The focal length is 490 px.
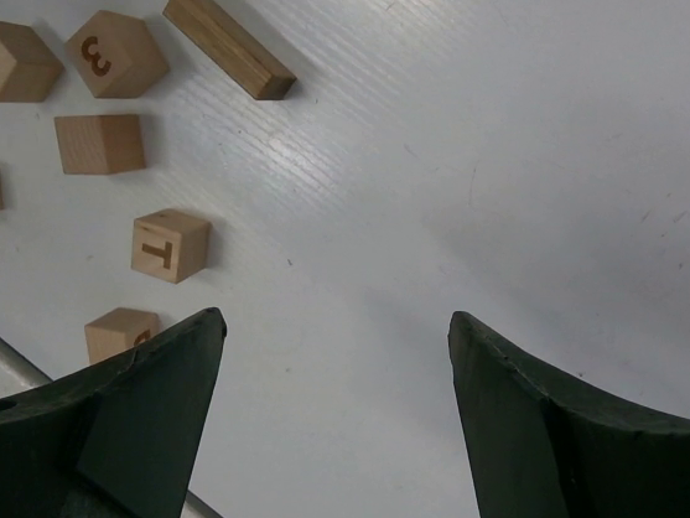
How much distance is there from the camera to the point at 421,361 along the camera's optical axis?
26.7cm

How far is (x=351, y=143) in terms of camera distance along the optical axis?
0.243m

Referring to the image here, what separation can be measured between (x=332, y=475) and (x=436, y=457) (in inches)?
2.74

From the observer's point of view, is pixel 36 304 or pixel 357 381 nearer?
pixel 357 381

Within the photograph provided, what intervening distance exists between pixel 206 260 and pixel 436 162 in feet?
0.472

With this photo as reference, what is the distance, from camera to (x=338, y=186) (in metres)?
0.252

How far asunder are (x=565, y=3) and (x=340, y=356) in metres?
0.205

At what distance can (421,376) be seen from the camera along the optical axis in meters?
0.270

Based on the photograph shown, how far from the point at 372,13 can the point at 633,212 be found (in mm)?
150

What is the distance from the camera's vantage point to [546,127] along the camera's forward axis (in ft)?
0.710

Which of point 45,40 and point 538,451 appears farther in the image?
point 45,40

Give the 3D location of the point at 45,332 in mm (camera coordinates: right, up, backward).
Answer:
(-210, -52, -341)

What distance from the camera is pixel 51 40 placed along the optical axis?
0.273 m

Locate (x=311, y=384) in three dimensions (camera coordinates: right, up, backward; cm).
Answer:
(-2.0, -7.5, -29.2)

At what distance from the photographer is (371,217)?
0.252 m

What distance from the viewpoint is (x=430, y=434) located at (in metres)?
0.279

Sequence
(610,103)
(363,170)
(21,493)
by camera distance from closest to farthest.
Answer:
(21,493) → (610,103) → (363,170)
